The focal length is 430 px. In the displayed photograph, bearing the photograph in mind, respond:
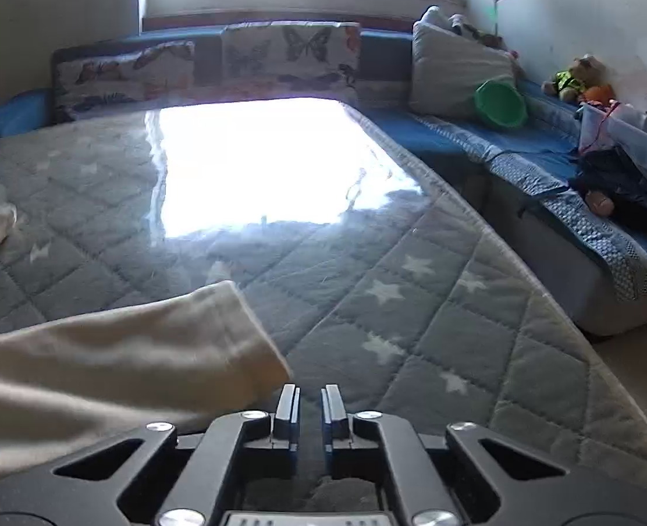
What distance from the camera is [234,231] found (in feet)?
0.974

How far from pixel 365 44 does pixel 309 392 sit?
1.989m

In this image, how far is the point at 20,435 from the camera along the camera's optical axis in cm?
11.8

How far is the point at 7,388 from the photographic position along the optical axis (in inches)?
5.06

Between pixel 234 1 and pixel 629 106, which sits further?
pixel 234 1

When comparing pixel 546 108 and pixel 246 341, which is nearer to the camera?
pixel 246 341

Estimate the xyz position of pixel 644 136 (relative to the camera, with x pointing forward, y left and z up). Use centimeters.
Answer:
(126.4, -123.1, 50.5)

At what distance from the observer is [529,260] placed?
55.14 inches

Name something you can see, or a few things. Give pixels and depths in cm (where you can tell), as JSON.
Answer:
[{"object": "table", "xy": [367, 266], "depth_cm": 26.9}, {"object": "blue sofa", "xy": [571, 167]}]

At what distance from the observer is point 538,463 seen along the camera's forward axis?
7.1cm

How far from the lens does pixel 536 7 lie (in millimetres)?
1921

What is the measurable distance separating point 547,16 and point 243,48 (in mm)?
1656

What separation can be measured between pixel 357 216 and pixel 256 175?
112 mm

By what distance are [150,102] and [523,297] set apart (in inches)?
66.15

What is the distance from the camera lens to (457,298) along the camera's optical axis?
0.249m

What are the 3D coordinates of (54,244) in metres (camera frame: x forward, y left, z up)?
(0.275, 0.198, 0.017)

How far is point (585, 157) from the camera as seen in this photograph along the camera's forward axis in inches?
48.47

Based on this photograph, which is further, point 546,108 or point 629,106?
point 546,108
